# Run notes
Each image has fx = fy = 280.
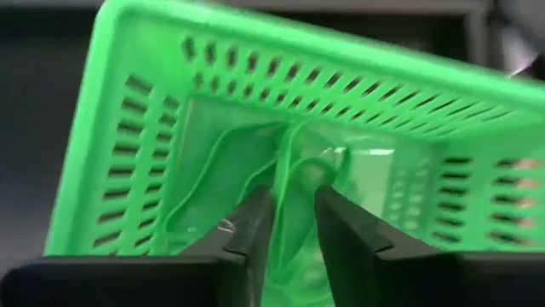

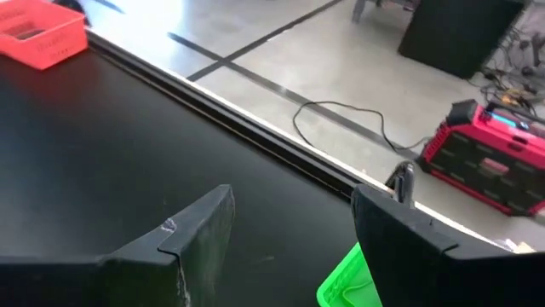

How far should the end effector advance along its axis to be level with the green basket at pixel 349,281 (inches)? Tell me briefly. Around 4.2 inches to go.
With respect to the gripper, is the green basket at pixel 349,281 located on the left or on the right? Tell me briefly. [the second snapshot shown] Easy: right.
